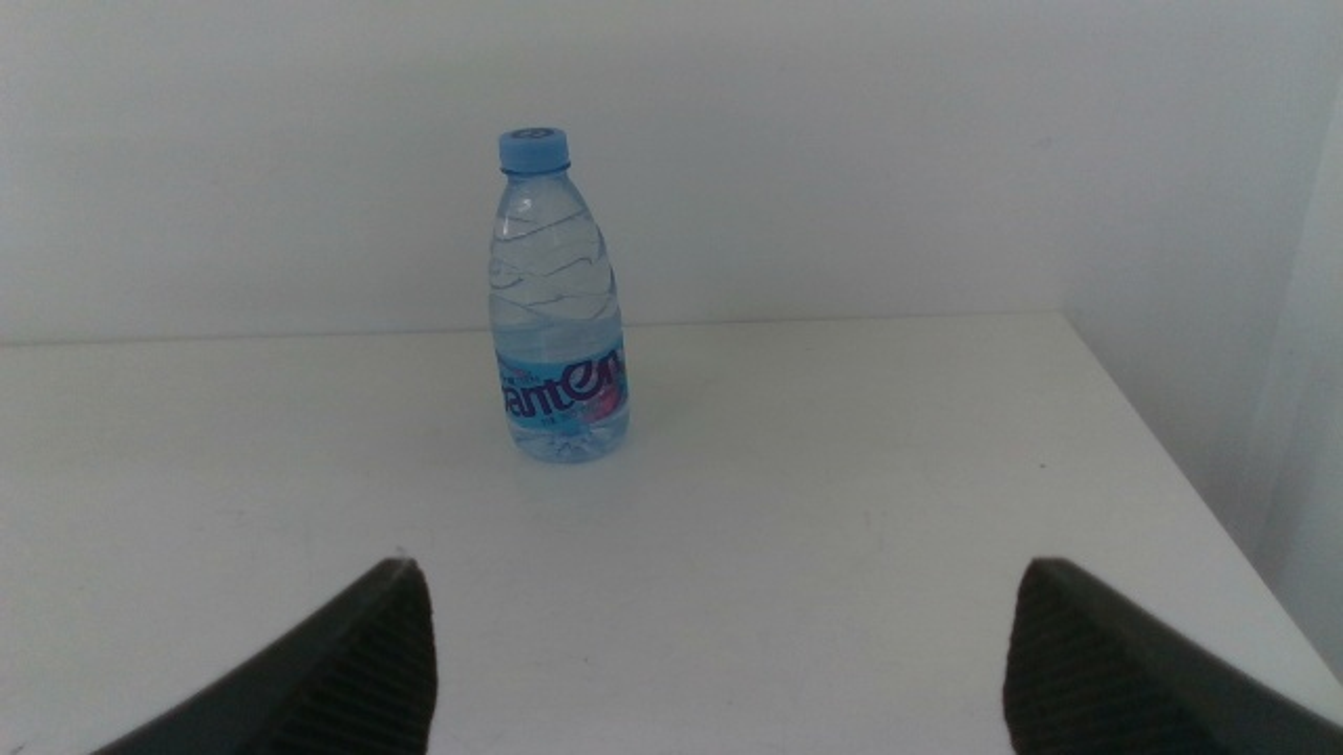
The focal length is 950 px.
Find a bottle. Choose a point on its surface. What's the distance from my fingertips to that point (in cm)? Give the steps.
Where the fingertips would meet: at (724, 628), depth ≈ 11.9 cm
Bottle: at (552, 279), depth ≈ 45.3 cm
Ahead = object depth - fingertip depth = 45.3 - 11.9 = 33.4 cm
Right of the fingertips ≈ -6.3 cm
Down from the fingertips ≈ -7.7 cm
Total distance = √(ahead² + right² + down²) = √(33.4² + (-6.3)² + (-7.7)²) = 34.9 cm
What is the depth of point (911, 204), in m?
0.62
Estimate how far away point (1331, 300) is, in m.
0.58
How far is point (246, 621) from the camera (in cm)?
39.5
